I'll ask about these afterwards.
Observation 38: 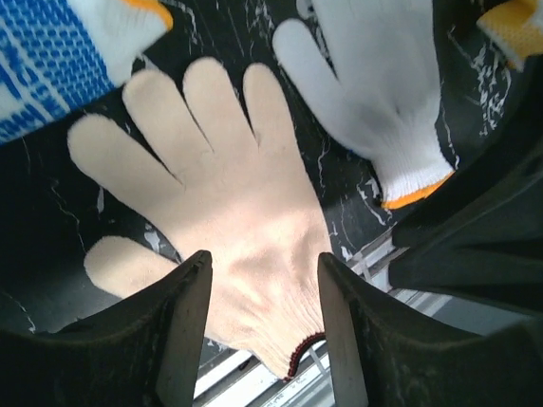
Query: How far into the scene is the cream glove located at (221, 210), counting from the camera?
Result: Around 23.3 centimeters.
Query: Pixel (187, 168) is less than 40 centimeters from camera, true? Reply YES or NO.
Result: YES.
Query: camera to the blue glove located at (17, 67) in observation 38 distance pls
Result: Around 14.5 centimeters.
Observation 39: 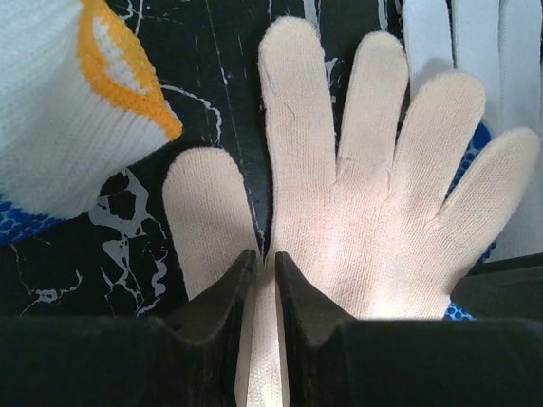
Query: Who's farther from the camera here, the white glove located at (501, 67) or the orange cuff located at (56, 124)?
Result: The white glove.
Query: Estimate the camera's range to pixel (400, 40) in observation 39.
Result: Around 17.0 centimeters.
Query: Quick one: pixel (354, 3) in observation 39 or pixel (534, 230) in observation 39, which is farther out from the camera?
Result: Pixel (534, 230) in observation 39.
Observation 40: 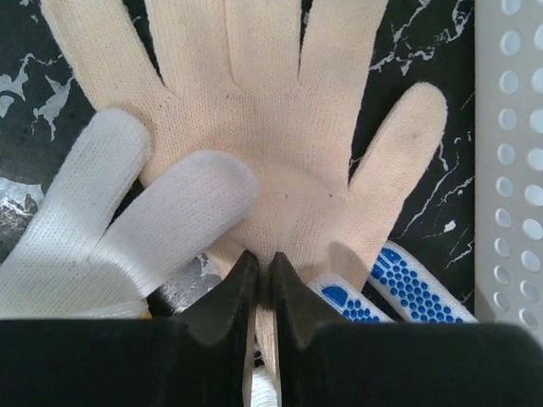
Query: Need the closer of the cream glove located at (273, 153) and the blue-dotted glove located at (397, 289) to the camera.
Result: The cream glove.
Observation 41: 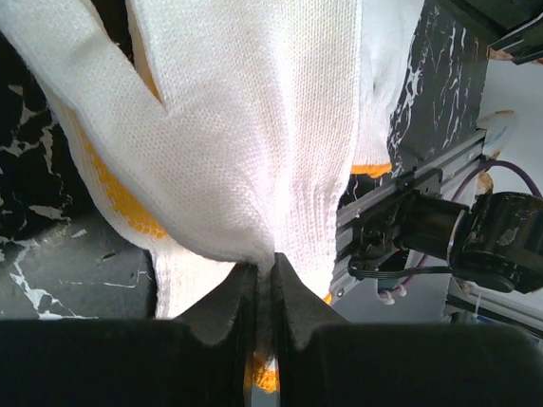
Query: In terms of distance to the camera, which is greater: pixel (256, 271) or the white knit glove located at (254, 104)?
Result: The white knit glove located at (254, 104).
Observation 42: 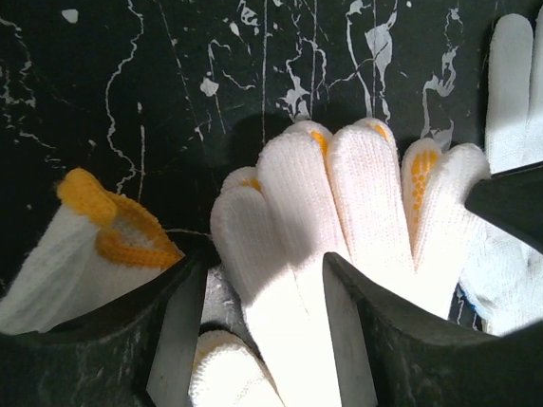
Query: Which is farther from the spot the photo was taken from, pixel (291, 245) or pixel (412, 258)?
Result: Pixel (412, 258).
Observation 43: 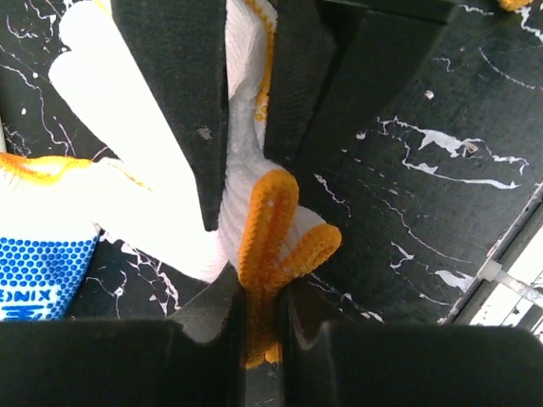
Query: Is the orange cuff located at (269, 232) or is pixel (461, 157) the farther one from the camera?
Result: Pixel (461, 157).
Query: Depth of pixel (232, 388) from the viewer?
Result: Around 7.6 centimeters.
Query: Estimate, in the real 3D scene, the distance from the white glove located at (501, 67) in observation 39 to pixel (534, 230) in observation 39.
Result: Around 8.9 centimeters.
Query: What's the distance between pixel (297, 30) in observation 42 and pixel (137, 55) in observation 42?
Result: Around 6.3 centimeters.
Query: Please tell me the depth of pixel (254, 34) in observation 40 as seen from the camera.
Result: Around 13.8 centimeters.
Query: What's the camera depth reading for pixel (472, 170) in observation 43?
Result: Around 15.0 centimeters.
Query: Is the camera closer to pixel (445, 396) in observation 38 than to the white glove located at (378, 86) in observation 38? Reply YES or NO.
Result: YES.
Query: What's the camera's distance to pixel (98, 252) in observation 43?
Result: Around 22.6 centimeters.
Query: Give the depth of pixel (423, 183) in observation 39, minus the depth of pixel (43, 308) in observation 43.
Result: -3.7 centimeters.
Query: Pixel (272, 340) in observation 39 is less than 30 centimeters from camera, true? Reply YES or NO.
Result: YES.
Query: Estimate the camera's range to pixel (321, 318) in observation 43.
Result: Around 8.1 centimeters.
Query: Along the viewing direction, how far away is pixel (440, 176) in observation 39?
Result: Around 16.7 centimeters.
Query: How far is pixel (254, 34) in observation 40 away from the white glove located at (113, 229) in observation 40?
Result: Around 9.0 centimeters.
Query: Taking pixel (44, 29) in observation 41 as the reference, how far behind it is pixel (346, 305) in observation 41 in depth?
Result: Around 26.5 centimeters.
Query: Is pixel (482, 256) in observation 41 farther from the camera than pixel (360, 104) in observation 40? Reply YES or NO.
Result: YES.
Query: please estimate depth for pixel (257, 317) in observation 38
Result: Around 23.8 centimeters.
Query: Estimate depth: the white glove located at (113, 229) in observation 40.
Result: Around 13.8 centimeters.
